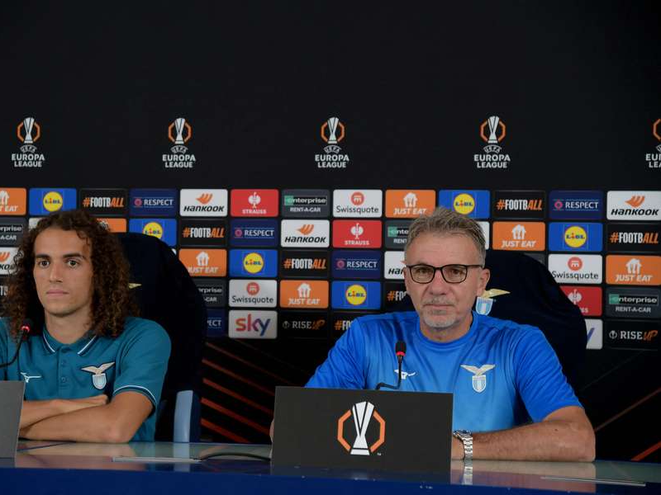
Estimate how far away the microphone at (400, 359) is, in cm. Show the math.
Opposite edges: (401, 340), (378, 390)
Real size parallel to the image plane ~ 9.2 cm
Apparent size = sqrt((401 - 378)**2 + (390 - 340)**2) = 55 px
Focal length ~ 1990 px
Distance from the camera = focal length * real size / apparent size = 1990 * 9.2 / 55 = 332.9 cm
